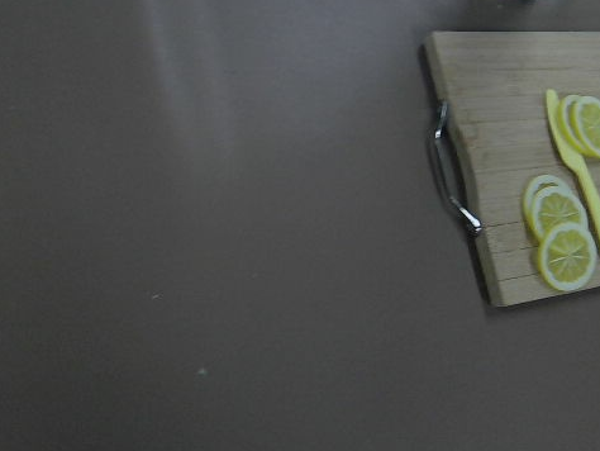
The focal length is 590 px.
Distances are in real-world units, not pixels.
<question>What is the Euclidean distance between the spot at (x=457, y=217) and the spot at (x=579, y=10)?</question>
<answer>0.278 meters</answer>
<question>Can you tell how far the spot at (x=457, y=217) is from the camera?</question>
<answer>0.488 meters</answer>
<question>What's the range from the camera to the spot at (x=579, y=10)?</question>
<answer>0.585 meters</answer>
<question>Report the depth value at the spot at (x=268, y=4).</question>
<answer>0.468 meters</answer>
